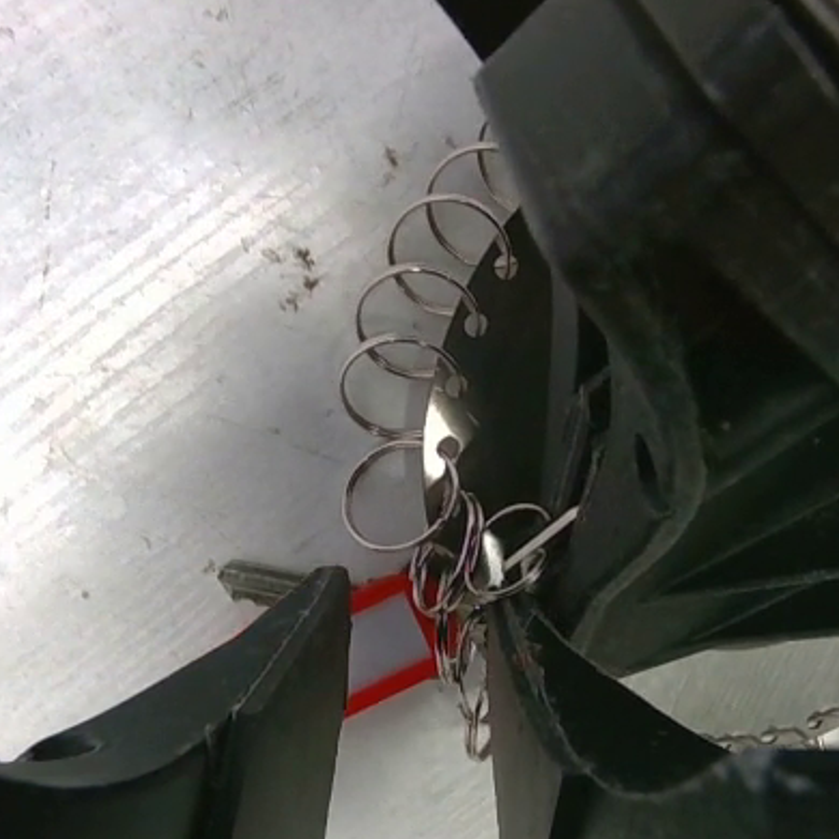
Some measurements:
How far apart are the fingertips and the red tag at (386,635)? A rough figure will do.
approx. 2 cm
